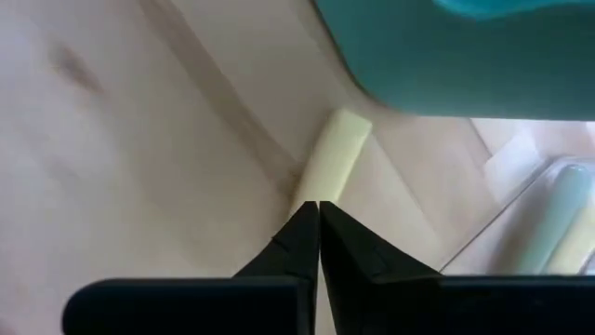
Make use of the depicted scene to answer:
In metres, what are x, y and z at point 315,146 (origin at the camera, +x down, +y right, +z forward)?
(-0.009, 0.009, 0.144)

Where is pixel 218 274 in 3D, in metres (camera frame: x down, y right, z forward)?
(0.048, -0.034, 0.133)

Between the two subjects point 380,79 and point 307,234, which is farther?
point 380,79

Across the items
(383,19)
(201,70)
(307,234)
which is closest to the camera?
(307,234)

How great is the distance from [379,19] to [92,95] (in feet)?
0.375

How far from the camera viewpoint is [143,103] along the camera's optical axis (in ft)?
0.405

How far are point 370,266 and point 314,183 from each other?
80 millimetres

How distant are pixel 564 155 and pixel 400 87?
0.142 metres

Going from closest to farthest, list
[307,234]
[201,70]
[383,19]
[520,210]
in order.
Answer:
[307,234]
[383,19]
[201,70]
[520,210]

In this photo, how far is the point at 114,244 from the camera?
0.400 ft

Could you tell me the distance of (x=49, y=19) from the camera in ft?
0.374

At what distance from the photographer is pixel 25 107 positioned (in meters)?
0.113

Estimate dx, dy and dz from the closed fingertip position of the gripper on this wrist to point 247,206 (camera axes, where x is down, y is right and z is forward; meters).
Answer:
(-0.001, -0.032, 0.027)

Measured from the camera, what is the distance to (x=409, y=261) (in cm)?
6.4

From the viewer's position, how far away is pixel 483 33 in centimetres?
8.3

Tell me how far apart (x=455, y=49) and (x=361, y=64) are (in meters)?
0.048

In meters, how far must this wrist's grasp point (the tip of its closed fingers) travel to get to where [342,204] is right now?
0.041

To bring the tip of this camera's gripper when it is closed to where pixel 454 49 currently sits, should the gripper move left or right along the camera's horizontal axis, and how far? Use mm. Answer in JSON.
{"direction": "right", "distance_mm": 39}

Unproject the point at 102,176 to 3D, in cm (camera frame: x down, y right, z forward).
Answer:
(0.4, -7.8, 12.0)

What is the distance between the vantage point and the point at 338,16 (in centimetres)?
13.3

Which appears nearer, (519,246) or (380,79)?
(380,79)

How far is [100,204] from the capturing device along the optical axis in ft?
0.394

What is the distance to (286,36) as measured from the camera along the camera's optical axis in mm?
139

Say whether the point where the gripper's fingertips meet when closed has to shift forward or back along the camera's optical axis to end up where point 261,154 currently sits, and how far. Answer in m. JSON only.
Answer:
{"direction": "forward", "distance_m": 0.028}

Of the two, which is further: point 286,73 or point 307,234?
point 286,73

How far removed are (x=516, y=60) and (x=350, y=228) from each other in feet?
0.218

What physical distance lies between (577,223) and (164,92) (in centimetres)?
25.4
